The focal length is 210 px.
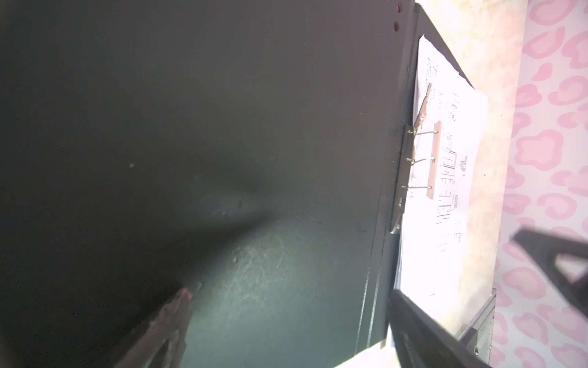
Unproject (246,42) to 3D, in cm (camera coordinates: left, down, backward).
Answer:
(1.9, -6.0, -9.4)

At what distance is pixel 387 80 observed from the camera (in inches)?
6.28

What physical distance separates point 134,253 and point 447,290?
15.30 inches

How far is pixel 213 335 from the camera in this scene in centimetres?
10.1

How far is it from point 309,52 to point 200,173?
8.5cm

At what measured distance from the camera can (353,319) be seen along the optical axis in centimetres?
16.9

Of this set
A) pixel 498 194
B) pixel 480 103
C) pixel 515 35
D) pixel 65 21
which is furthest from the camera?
pixel 498 194

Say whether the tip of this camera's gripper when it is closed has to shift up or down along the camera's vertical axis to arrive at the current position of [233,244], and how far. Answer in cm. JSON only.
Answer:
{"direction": "up", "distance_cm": 2.3}

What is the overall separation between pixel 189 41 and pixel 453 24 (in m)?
0.282

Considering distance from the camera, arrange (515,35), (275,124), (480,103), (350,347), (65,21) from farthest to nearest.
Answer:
1. (515,35)
2. (480,103)
3. (350,347)
4. (275,124)
5. (65,21)

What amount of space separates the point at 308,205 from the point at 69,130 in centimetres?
10.6

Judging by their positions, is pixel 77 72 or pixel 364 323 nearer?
pixel 77 72

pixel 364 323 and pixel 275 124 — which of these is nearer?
pixel 275 124

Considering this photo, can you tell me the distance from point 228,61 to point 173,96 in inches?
1.09

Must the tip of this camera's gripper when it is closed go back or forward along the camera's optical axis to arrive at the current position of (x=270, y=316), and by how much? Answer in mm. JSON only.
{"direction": "forward", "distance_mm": 25}

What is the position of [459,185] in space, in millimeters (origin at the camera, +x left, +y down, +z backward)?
(-236, 2, -281)

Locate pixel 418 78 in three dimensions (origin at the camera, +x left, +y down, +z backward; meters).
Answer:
(-0.117, -0.089, -0.184)

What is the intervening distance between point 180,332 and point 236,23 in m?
0.126

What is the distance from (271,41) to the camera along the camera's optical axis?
0.330 ft

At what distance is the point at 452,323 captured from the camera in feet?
1.122

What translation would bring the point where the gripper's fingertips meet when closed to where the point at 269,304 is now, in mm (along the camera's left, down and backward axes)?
(10, 13, -24)

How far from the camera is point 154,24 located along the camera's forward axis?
0.244 ft

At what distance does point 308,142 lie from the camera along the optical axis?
0.121 m

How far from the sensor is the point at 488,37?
0.292 metres

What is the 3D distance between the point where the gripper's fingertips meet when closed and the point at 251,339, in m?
0.040

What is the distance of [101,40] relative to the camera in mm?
67
